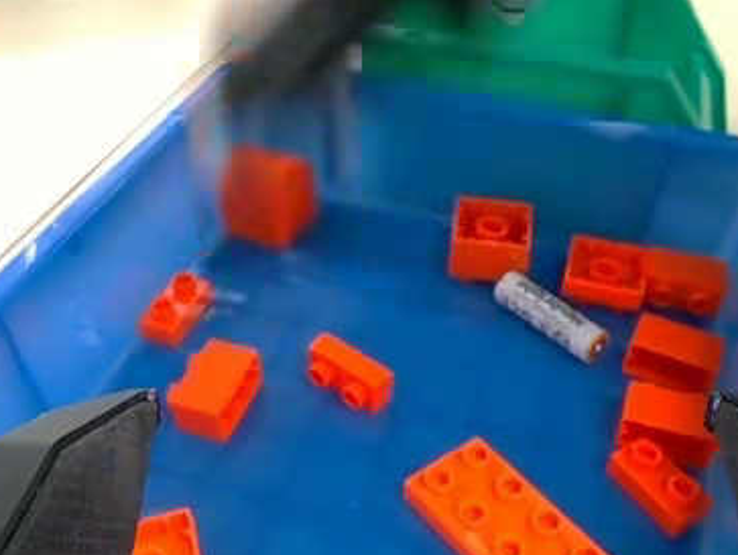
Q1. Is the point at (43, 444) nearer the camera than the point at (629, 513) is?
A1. Yes.

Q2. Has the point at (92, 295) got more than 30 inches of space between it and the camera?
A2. No.

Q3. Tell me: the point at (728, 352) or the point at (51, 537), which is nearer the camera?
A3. point at (51, 537)

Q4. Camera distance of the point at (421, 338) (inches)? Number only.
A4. 11.7

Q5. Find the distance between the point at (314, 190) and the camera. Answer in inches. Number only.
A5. 13.8

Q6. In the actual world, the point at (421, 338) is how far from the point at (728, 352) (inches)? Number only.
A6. 4.2

